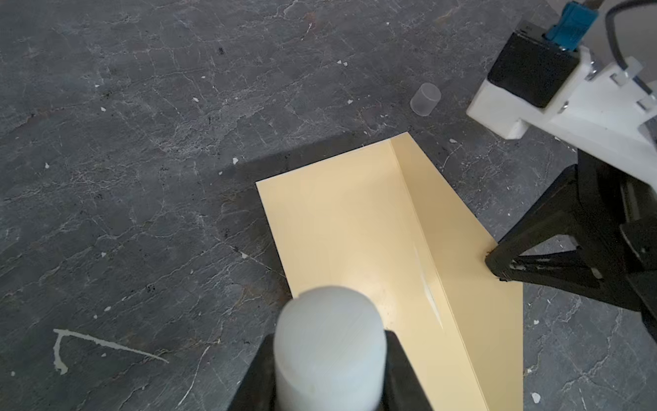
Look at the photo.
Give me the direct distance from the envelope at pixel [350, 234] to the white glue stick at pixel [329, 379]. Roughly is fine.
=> They're about 196 millimeters apart.
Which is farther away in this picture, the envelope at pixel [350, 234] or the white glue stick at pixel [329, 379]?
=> It would be the envelope.
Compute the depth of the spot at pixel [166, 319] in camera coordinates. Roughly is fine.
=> The depth is 230 millimeters.
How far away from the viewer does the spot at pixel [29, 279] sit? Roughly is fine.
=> Approximately 219 millimeters.
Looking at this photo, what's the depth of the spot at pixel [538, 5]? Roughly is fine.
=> About 550 millimeters from the camera.
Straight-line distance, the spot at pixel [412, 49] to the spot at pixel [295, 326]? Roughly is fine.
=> The distance is about 417 millimeters.
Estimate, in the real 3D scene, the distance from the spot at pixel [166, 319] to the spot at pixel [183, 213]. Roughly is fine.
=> Somewhere around 71 millimeters.
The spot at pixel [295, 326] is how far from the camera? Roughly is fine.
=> 69 millimeters or so.
